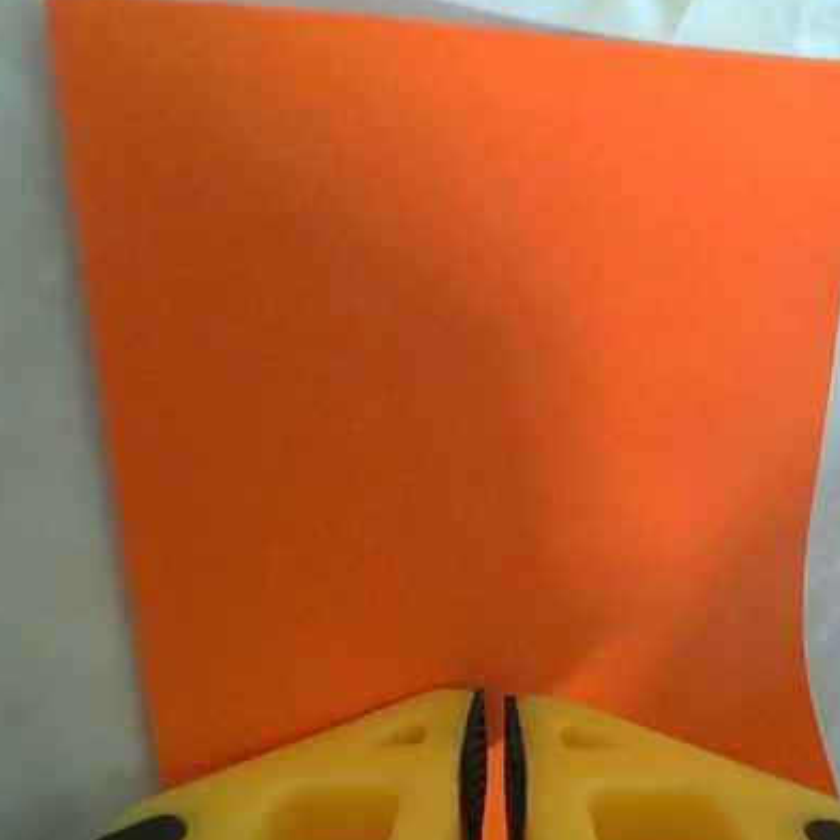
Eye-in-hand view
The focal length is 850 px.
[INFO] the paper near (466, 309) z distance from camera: 7.9 centimeters
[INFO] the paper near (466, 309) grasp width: 6.4 centimeters
